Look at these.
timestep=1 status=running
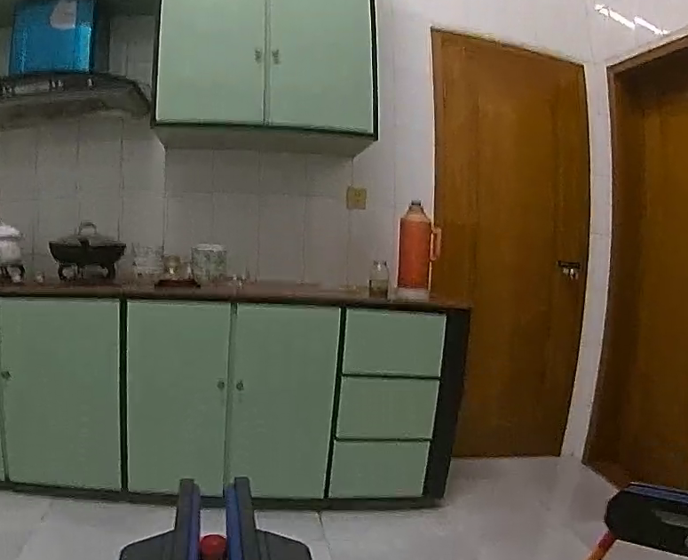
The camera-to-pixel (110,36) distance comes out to 2.12 m.
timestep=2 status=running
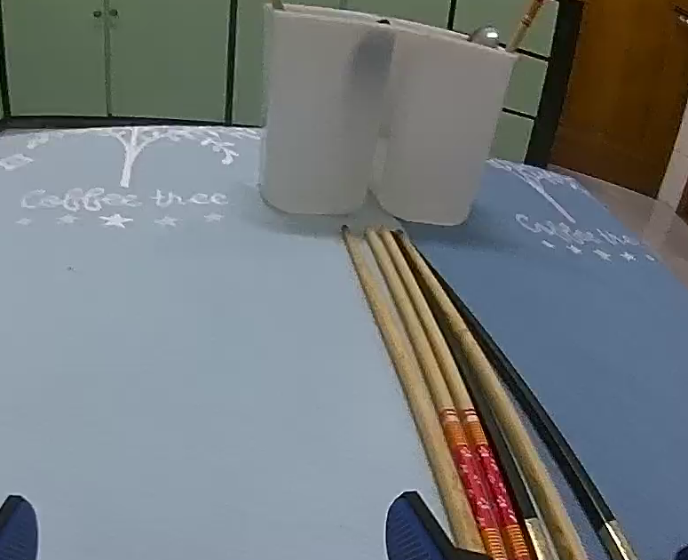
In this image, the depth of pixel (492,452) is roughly 0.20 m.
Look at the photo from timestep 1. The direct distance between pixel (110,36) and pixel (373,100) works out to 1.22 m.
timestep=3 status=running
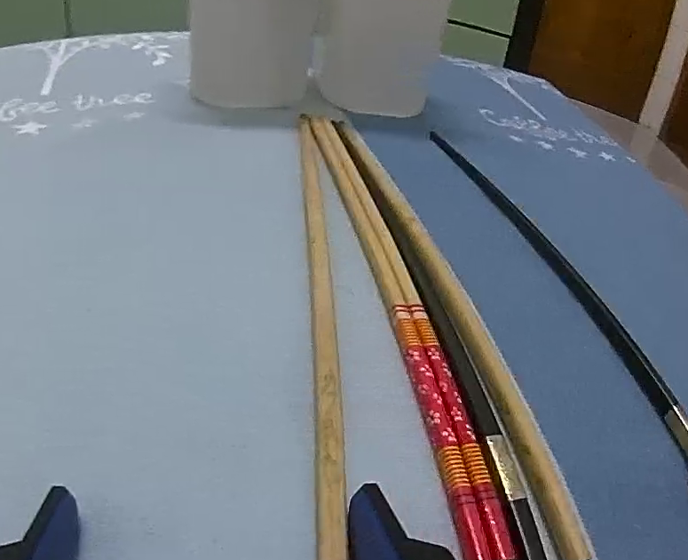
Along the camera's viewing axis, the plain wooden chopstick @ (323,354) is 0.16 m out.
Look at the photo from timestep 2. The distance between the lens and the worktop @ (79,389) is 0.18 m.
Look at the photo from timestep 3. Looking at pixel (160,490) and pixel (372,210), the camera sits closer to pixel (160,490).
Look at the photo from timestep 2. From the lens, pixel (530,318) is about 0.29 m away.
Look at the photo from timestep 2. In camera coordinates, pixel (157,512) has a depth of 0.15 m.
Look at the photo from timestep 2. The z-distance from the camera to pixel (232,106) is 1.90 m.
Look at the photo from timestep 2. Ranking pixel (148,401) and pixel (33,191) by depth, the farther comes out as pixel (33,191).
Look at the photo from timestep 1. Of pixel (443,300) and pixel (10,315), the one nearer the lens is pixel (10,315).
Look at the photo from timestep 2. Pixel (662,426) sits 0.23 m from the camera.
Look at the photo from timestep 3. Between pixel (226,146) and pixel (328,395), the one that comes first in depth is pixel (328,395).
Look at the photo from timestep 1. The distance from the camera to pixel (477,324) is 2.54 m.
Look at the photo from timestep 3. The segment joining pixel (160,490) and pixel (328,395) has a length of 0.05 m.
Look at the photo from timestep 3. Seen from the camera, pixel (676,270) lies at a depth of 0.26 m.
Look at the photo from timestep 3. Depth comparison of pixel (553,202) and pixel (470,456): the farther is pixel (553,202).
